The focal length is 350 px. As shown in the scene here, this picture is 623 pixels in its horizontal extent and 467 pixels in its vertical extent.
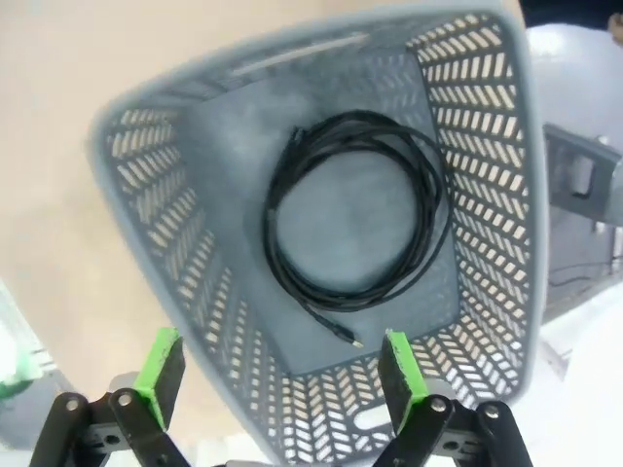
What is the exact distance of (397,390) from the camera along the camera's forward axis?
106 millimetres

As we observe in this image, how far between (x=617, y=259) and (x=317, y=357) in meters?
2.104

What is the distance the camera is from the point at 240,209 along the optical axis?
28.2 centimetres

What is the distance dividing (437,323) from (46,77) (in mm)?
447

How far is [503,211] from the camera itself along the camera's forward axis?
21.8cm

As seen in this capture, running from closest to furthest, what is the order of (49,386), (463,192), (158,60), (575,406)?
(158,60), (463,192), (575,406), (49,386)

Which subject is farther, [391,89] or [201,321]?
[391,89]

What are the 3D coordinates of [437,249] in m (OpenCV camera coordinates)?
(0.111, 0.007, 0.299)

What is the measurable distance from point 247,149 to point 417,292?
207 mm

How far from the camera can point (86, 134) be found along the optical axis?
0.799ft

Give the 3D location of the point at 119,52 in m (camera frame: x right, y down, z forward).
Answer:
(-0.151, -0.149, 0.222)

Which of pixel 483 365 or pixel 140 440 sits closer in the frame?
pixel 140 440

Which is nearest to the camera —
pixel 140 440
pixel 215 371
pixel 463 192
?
pixel 140 440

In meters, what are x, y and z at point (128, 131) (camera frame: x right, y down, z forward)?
(-0.097, -0.058, 0.164)

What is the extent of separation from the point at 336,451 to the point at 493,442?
0.772 ft

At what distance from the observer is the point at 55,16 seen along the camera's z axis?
196 mm

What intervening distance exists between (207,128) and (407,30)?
0.161m

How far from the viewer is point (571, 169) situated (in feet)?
3.910

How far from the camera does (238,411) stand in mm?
210

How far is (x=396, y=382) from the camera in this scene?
10.8cm

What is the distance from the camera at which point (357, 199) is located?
292mm

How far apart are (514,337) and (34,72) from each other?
1.525 feet

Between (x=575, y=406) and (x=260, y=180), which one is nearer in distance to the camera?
(x=260, y=180)
